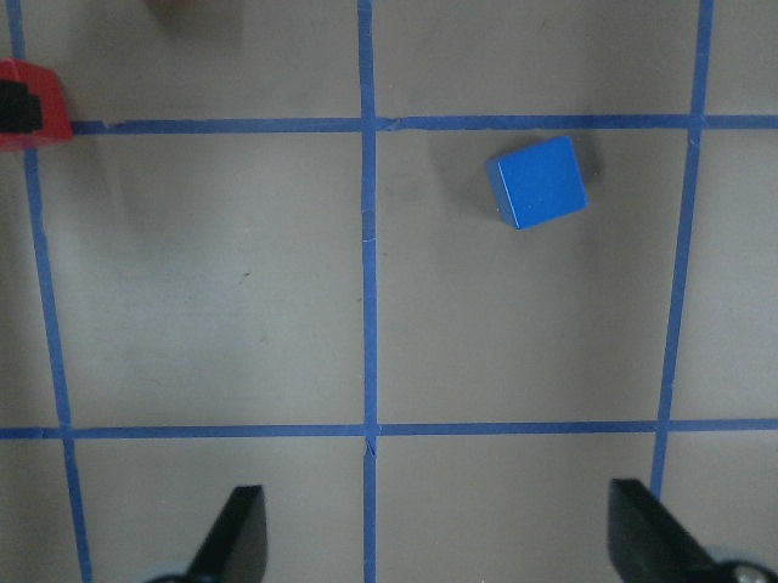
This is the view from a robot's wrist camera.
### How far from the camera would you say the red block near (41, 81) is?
approximately 37.8 cm

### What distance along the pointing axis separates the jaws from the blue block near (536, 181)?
approximately 22.1 cm

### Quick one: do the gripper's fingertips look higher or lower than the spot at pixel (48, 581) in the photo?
higher

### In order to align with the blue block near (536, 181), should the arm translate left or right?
right

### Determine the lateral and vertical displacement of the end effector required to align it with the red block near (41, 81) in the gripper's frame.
24.8 cm left / 17.3 cm up

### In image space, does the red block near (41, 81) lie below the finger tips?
no

